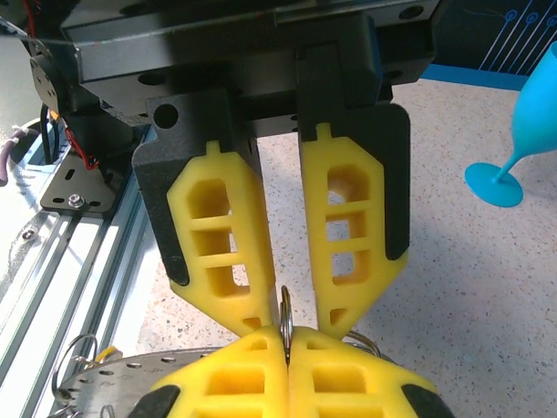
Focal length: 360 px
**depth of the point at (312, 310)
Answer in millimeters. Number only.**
318

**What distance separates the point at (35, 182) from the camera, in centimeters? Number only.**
37.3

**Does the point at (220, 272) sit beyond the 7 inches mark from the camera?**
No.

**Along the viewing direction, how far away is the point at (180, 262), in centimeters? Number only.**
9.7

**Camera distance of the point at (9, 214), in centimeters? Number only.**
34.6

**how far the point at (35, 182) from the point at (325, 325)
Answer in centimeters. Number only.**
38.7

